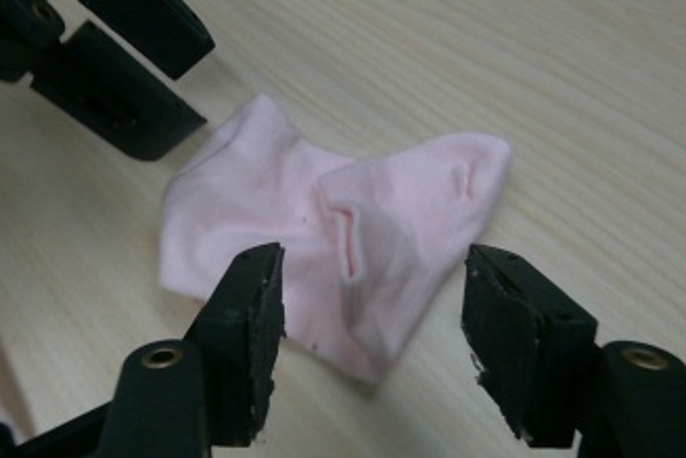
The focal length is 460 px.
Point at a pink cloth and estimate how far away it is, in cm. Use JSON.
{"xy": [375, 220], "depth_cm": 15.7}
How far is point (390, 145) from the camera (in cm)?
18.7
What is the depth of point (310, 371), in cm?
14.6
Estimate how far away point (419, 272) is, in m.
0.161
